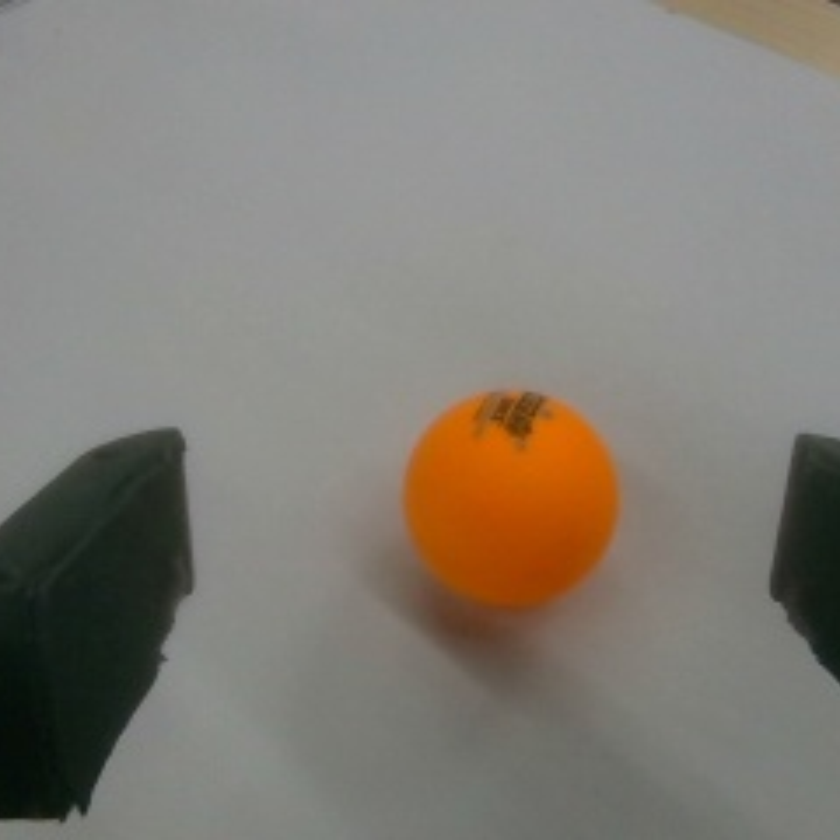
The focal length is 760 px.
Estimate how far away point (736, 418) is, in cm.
18.3
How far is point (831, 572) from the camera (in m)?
0.09
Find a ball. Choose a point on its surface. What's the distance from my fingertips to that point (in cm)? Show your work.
Where the fingertips would meet: at (471, 478), depth ≈ 11.2 cm
Ball: at (512, 502), depth ≈ 12.9 cm
Ahead = object depth - fingertip depth = 12.9 - 11.2 = 1.7 cm
Right of the fingertips ≈ 0.8 cm
Down from the fingertips ≈ 0.5 cm
Straight-line distance = √(ahead² + right² + down²) = √(1.7² + 0.8² + 0.5²) = 1.9 cm
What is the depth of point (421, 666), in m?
0.15
